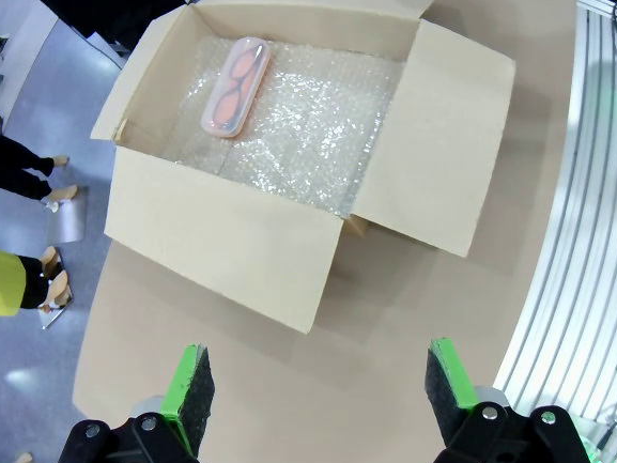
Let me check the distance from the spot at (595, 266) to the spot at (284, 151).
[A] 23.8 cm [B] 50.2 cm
B
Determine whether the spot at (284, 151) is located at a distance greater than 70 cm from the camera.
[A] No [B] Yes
A
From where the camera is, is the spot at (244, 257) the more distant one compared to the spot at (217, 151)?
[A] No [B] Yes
A
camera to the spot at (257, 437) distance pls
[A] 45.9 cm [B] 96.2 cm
A
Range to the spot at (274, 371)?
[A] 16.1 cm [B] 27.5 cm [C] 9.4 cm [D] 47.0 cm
D
